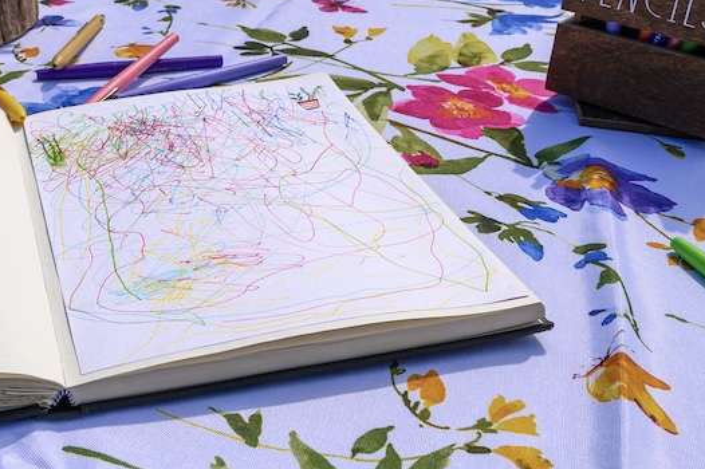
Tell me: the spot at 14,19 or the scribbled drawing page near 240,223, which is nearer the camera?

scribbled drawing page near 240,223

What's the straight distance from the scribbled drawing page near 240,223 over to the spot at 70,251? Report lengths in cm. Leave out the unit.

8.8

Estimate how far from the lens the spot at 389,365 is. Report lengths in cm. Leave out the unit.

52.2

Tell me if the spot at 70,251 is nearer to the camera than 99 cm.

Yes

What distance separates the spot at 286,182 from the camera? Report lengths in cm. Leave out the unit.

61.8

